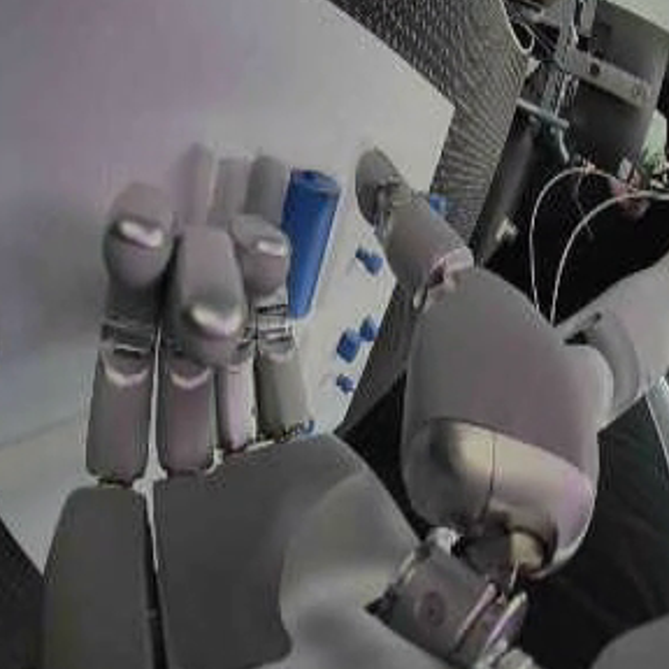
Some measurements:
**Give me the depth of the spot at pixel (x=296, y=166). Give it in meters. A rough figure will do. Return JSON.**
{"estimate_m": 0.15}

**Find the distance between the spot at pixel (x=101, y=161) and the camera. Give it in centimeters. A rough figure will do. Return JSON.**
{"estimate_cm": 8}

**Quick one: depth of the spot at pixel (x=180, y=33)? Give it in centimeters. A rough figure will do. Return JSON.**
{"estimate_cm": 8}

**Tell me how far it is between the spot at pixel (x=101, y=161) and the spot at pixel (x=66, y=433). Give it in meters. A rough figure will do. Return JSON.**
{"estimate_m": 0.11}

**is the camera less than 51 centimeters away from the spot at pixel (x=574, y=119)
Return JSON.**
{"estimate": false}

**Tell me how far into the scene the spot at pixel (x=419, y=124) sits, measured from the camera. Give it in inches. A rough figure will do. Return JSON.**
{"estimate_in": 9}

